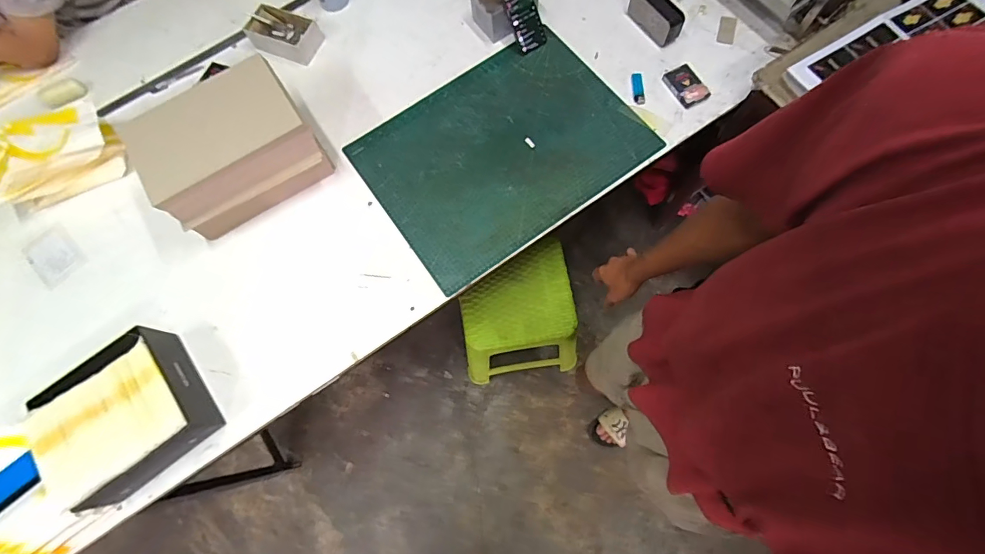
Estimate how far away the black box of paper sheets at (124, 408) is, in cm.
80.3
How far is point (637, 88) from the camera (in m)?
1.02
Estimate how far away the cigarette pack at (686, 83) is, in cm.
101.1
